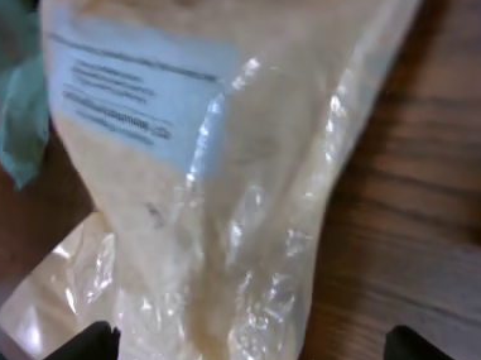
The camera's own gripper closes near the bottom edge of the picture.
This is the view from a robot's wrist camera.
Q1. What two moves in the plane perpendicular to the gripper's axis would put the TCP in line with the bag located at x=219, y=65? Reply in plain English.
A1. 10 mm to the left and 59 mm up should do it.

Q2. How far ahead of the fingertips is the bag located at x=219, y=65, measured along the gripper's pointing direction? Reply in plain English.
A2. It's 31 mm.

